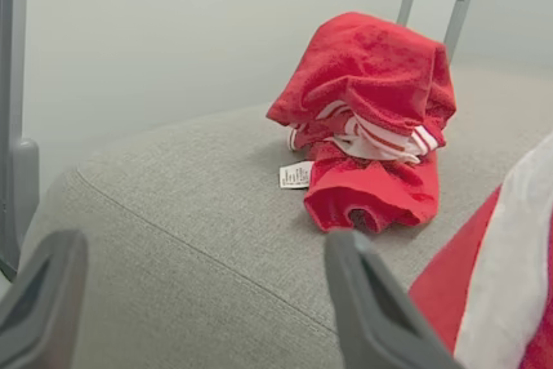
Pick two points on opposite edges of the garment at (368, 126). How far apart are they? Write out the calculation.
True span ≈ 14.0 cm
Edge pixels: (270, 109), (443, 140)
Apparent span = √((443 - 270)² + (140 - 109)²) = 176 px
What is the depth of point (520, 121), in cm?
70.7
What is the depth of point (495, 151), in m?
0.59
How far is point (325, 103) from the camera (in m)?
0.48
